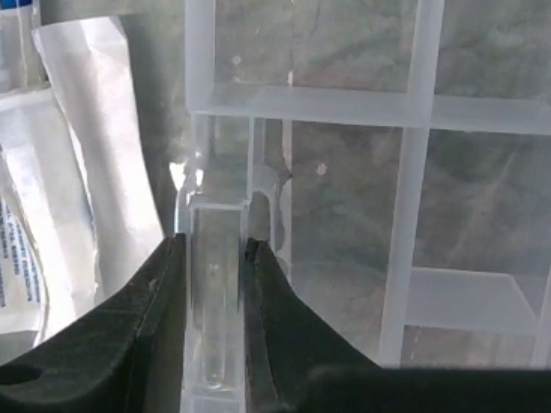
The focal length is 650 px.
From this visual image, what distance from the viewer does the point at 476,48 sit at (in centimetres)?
15.1

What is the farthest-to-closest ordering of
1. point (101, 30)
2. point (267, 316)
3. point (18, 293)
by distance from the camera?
point (18, 293)
point (101, 30)
point (267, 316)

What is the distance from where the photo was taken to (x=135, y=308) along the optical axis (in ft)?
0.327

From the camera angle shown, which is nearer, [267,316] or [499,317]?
[267,316]

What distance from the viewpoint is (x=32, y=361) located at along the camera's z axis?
0.257 feet

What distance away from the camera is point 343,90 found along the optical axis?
0.157 meters

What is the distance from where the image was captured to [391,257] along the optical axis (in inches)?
6.69

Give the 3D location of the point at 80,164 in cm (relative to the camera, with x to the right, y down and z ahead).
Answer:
(-4.6, -1.0, 15.1)

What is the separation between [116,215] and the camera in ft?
0.525

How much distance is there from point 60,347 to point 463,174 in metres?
0.111

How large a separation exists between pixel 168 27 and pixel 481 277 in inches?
3.97

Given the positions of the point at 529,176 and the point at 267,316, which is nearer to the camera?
the point at 267,316

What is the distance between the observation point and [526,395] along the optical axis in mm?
34

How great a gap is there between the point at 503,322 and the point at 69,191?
0.116 m

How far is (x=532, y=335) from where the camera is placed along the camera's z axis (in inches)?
6.95

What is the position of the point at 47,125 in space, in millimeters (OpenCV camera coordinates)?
(-52, -19, 145)

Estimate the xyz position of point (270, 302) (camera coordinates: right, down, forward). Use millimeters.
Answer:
(-1, 15, 103)

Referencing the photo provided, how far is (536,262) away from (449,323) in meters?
0.027

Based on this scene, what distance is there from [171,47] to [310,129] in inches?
1.55

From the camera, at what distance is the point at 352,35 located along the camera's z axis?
152mm

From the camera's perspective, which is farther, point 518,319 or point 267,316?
point 518,319

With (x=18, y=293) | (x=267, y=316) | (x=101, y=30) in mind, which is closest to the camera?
(x=267, y=316)

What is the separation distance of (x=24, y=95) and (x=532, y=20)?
0.116 metres
